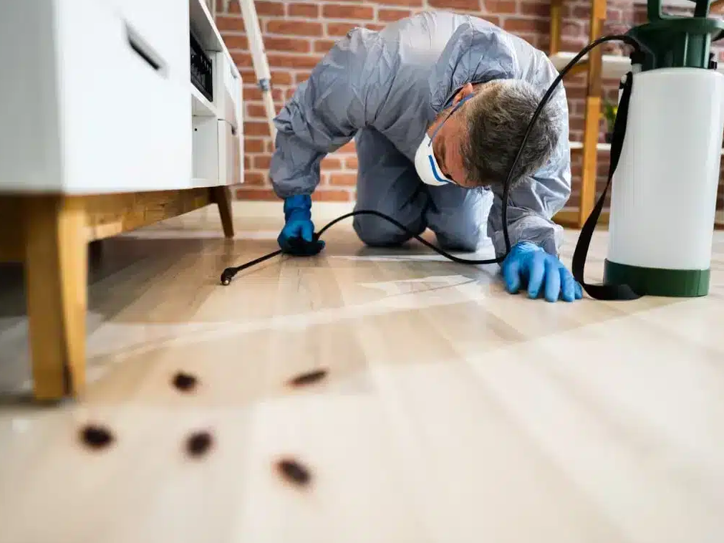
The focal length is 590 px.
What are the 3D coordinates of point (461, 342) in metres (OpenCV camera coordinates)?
(0.13, 0.09, 0.78)

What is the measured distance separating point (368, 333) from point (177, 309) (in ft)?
1.10

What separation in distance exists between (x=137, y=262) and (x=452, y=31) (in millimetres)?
957

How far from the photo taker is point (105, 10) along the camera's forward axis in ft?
2.08

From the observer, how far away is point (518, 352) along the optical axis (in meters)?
0.74

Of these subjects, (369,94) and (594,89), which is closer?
(369,94)

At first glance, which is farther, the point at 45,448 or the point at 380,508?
the point at 45,448

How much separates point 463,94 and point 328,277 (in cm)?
47

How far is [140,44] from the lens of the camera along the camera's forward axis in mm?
808

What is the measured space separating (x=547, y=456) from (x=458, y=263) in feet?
3.50

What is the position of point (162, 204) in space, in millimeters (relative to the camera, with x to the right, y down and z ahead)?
(-402, -136, 1217)

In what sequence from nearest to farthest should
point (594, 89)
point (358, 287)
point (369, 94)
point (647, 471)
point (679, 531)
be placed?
point (679, 531) < point (647, 471) < point (358, 287) < point (369, 94) < point (594, 89)

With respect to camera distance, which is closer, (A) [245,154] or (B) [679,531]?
(B) [679,531]

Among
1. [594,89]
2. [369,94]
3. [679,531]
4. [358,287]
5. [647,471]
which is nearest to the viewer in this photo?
[679,531]

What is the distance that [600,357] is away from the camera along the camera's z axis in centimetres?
72

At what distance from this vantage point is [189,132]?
1.15 metres

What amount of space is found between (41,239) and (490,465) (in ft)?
1.39

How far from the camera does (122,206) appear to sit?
84 cm

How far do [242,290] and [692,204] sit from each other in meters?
0.82

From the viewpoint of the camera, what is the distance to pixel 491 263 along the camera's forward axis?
1485 millimetres

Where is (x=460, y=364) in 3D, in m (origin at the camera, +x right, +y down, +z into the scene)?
(0.12, 0.11, 0.69)

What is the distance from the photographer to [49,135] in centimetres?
49

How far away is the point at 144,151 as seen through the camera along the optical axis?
79 centimetres
